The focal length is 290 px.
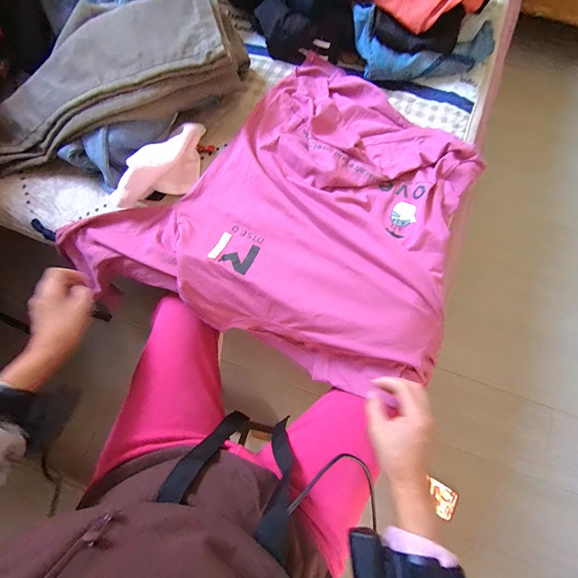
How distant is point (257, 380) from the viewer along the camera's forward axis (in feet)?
2.835

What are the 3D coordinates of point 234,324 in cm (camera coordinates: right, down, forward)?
(-9.0, 5.9, 47.5)

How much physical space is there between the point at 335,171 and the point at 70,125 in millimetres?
411

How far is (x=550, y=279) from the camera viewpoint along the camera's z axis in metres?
1.152

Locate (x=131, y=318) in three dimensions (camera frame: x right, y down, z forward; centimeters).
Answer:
(-51.6, 9.8, 94.9)

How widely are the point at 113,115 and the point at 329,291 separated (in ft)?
1.383

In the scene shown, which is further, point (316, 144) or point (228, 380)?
point (228, 380)

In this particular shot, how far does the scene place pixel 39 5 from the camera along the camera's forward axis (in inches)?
21.49

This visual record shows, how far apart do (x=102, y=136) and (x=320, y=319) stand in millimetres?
434

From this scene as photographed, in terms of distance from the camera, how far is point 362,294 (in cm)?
43.0

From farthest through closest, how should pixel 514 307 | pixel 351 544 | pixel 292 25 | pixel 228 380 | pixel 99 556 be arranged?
pixel 514 307
pixel 228 380
pixel 292 25
pixel 351 544
pixel 99 556

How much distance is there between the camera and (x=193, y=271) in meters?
0.429

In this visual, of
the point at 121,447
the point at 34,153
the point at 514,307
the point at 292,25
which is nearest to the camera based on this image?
the point at 121,447

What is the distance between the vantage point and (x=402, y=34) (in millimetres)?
517

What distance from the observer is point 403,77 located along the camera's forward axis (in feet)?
1.758

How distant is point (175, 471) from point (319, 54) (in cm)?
73.7

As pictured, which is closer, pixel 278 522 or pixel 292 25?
pixel 278 522

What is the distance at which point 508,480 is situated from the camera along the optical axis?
955 mm

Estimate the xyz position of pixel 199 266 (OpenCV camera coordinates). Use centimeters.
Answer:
(-13.3, -3.4, 42.9)

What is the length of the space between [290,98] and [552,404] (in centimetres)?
125.7

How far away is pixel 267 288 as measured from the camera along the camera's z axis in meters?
0.429

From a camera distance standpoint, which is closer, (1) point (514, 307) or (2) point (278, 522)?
(2) point (278, 522)

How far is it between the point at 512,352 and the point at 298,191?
1.186 m
